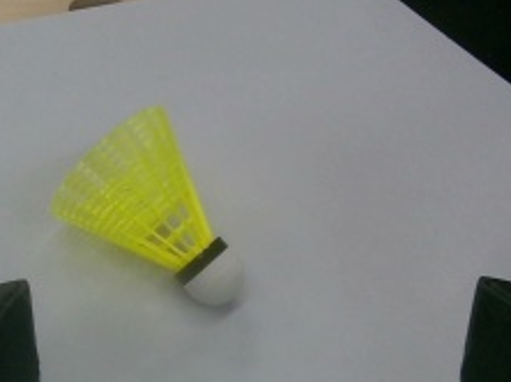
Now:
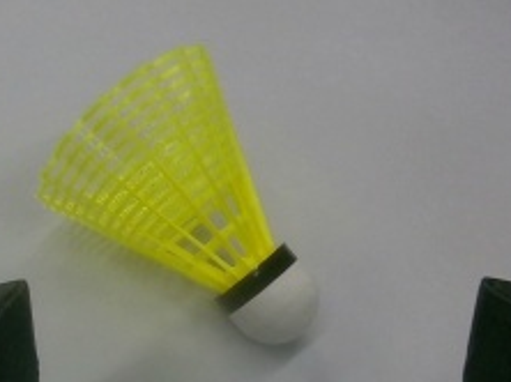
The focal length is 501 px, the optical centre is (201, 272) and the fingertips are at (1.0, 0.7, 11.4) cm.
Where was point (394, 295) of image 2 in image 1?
[303, 269]
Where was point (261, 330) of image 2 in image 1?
[205, 295]
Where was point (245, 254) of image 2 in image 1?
[192, 244]
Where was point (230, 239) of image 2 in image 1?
[182, 234]
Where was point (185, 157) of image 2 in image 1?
[150, 182]
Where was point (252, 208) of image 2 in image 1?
[196, 213]
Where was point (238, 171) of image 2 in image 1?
[186, 189]
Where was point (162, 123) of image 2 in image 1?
[135, 161]
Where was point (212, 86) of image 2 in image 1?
[168, 134]
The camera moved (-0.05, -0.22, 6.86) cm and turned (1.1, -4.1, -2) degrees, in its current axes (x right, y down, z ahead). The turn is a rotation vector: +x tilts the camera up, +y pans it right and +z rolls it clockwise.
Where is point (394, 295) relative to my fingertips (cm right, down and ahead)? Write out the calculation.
In image 1: (303, 269)
Lens distortion: small
Without the rotation = (303, 269) rotated by (-1.1, 4.1, 2) degrees = (341, 283)
Parallax in x = 341 - 394 = -53 px
Pixels from centre = 341 - 201 = 140 px
Depth = (focal length * move right - pixels from centre * move ahead) / parallax = (501 * (-0.05) - 140 * 6.86) / (-53) = (-25.05 - 960.4) / (-53) = -985.45 / (-53) = 18.6 cm
Right of the camera = (x - centre x) * depth / focal length = (394 - 201) * 18.6 / 501 = 7.2 cm
Down from the camera = (y - centre y) * depth / focal length = (295 - 272) * 18.6 / 501 = 0.9 cm
From the fingertips = (right, down, depth) - fingertips = (7.2, 0.9, 18.6) - (1.0, 0.7, 11.4) = (6.2, 0.2, 7.2) cm
Would closing now pinch that exact spot? no
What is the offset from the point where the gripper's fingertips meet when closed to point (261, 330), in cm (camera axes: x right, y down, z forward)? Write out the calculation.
In image 1: (205, 295)
Lens distortion: small
Without the rotation = (205, 295) rotated by (-1.1, 4.1, 2) degrees = (240, 305)
Parallax in y = 305 - 330 = -25 px
Pixels from centre = 305 - 272 = 33 px
Depth = (focal length * move down - pixels from centre * move ahead) / parallax = (501 * (-0.22) - 33 * 6.86) / (-25) = (-110.22 - 226.38) / (-25) = -336.6 / (-25) = 13.5 cm
Right of the camera = (x - centre x) * depth / focal length = (261 - 201) * 13.5 / 501 = 1.6 cm
Down from the camera = (y - centre y) * depth / focal length = (330 - 272) * 13.5 / 501 = 1.6 cm
From the fingertips = (right, down, depth) - fingertips = (1.6, 1.6, 13.5) - (1.0, 0.7, 11.4) = (0.6, 0.9, 2.1) cm
Would closing now pinch that exact spot? no
